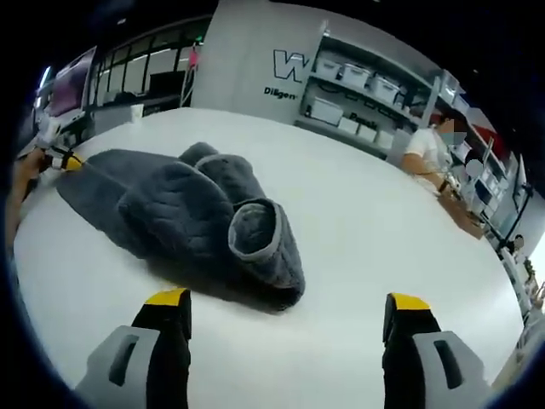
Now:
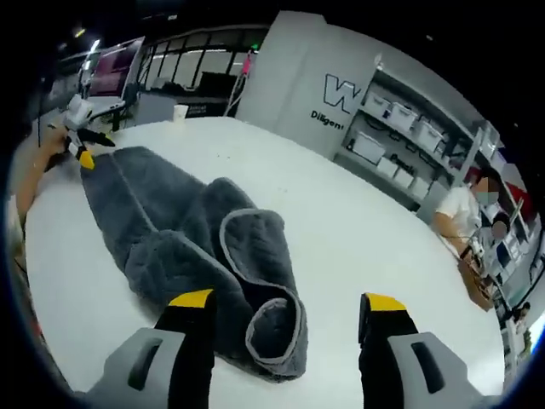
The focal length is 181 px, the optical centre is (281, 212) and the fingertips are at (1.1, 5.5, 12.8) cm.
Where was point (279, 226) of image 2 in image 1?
[247, 167]
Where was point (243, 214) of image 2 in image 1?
[211, 160]
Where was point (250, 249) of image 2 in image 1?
[225, 185]
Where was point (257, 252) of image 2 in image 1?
[231, 186]
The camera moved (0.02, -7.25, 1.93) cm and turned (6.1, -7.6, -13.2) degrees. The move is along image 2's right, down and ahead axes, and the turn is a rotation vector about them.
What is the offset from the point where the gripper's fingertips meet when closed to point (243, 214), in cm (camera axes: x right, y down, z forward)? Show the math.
In image 1: (211, 160)
Lens distortion: too large to triangulate
Depth by eye ≈ 23.8 cm
Right of the camera ≈ -5.2 cm
Down from the camera ≈ 0.2 cm
From the fingertips = (right, down, depth) − fingertips = (-5.2, 0.2, 23.8) − (1.1, 5.5, 12.8) = (-6.3, -5.3, 11.0) cm
Between the fingers? no
